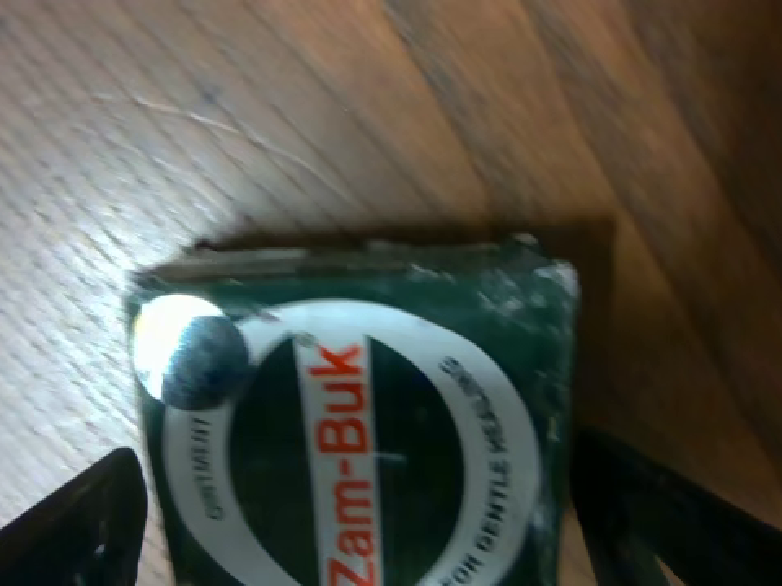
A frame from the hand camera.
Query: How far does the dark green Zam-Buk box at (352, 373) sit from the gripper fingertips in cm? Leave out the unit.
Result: 3.0
